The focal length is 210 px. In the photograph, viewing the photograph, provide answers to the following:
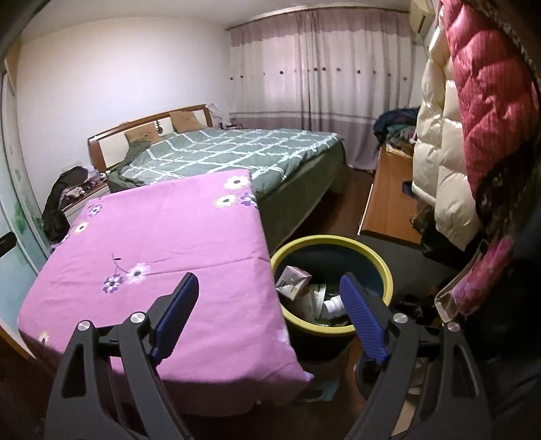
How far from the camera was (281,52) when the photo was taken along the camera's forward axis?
2407 mm

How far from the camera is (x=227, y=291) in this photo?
0.899ft

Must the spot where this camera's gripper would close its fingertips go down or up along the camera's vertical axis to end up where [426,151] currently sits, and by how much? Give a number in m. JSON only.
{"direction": "up", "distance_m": 0.183}

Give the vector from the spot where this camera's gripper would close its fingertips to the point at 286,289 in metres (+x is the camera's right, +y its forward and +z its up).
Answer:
(0.029, 0.202, -0.076)

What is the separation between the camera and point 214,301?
25.9 cm

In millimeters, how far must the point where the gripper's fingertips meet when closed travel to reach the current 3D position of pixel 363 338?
71

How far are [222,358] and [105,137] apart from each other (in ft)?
8.554

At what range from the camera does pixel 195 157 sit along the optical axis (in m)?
1.640

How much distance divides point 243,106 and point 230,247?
3503 mm

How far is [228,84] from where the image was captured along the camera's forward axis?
120.84 inches

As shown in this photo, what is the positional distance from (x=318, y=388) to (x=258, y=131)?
8.521 ft

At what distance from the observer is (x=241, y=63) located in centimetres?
277.2

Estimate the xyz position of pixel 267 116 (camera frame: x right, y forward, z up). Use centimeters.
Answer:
(-1.5, 308.5, 170.6)

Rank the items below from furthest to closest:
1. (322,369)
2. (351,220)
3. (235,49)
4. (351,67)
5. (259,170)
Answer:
1. (235,49)
2. (351,67)
3. (351,220)
4. (259,170)
5. (322,369)

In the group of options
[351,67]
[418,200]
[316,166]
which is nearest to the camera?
[418,200]

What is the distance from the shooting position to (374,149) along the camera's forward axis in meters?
2.465

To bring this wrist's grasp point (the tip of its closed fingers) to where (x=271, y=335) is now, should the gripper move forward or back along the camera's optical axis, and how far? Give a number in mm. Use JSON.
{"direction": "forward", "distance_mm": 88}

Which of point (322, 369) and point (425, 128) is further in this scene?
point (322, 369)

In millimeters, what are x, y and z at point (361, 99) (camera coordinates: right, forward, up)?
(1263, 2241, 1649)

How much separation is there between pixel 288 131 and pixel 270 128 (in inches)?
39.84

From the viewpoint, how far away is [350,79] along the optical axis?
2.171 metres

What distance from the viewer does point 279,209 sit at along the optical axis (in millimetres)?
1082

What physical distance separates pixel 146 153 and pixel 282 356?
7.498ft

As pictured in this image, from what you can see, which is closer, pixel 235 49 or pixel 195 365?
pixel 195 365

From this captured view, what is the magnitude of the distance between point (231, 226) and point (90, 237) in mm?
408

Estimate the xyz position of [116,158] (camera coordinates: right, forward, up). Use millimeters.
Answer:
(-1783, 1889, 745)
